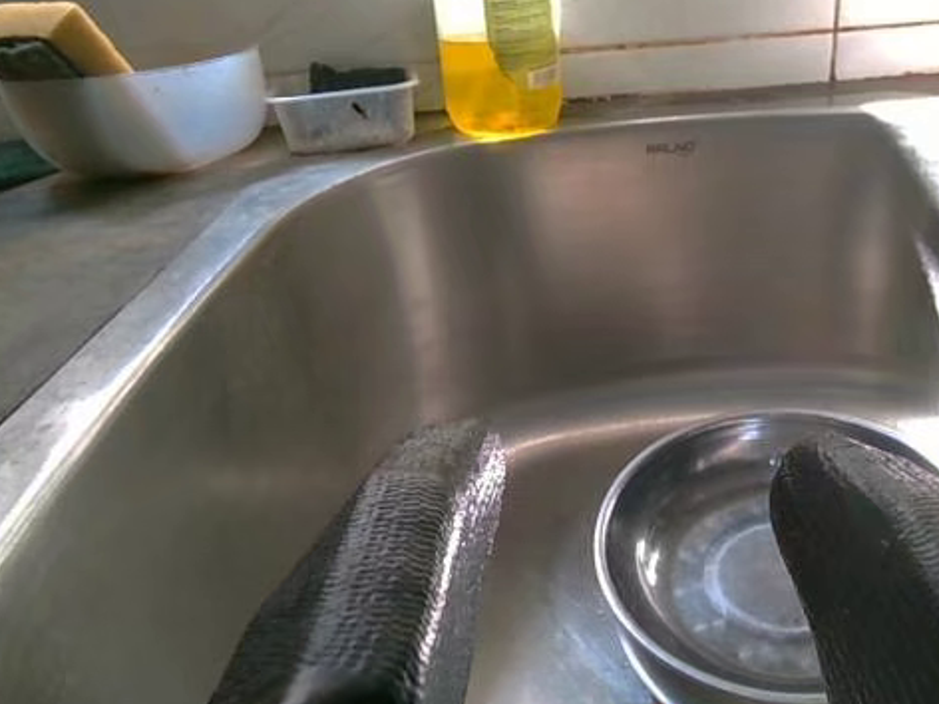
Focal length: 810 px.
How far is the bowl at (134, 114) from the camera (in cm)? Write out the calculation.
Actual size: about 5.2 cm
Opposite edges: (129, 73), (142, 174)
Size in the image = sqrt((142 - 129)^2 + (174 - 73)^2) = 102 px
Distance from the camera = focal length * actual size / size in the image = 810 * 5.2 / 102 = 41.3 cm
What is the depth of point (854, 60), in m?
0.53
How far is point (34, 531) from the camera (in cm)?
18.1
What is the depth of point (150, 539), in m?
0.22
